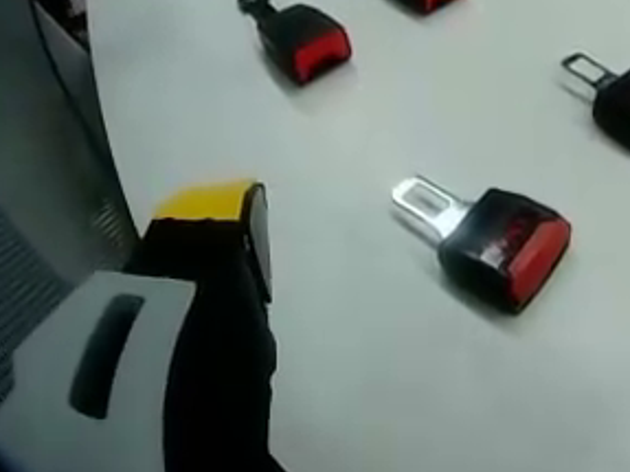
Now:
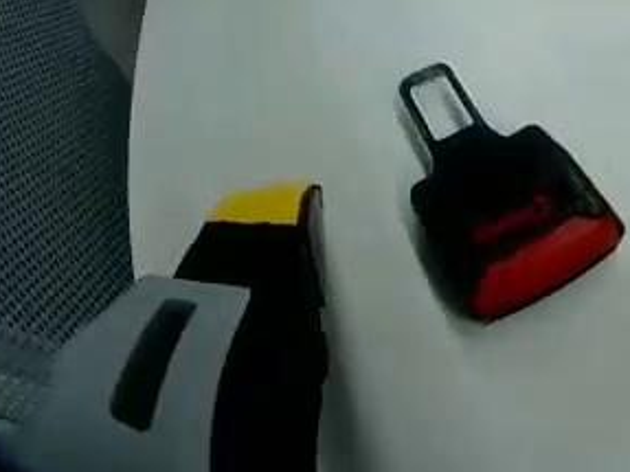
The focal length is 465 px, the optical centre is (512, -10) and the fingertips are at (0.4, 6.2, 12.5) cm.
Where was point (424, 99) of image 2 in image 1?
[409, 200]
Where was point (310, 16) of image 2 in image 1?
[288, 170]
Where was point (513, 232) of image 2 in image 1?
[511, 244]
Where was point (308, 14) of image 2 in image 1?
[285, 169]
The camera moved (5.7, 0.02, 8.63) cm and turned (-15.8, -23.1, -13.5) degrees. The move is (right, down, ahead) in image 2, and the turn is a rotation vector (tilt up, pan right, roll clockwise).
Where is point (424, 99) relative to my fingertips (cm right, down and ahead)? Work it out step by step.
Same point in image 1: (409, 200)
Lens distortion: too large to triangulate
Estimated depth ≈ 17.5 cm
Right of the camera ≈ -3.4 cm
Down from the camera ≈ 4.3 cm
Offset = (right, down, depth) - fingertips = (-3.4, 4.3, 17.5) - (0.4, 6.2, 12.5) = (-3.8, -1.9, 5.0) cm
Between the fingers? no
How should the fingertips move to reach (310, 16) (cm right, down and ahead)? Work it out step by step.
Same point in image 1: (288, 170)
Lens distortion: too large to triangulate
Estimated depth ≈ 20.7 cm
Right of the camera ≈ -9.6 cm
Down from the camera ≈ 1.3 cm
Offset = (right, down, depth) - fingertips = (-9.6, 1.3, 20.7) - (0.4, 6.2, 12.5) = (-10.0, -4.9, 8.2) cm
Between the fingers? no
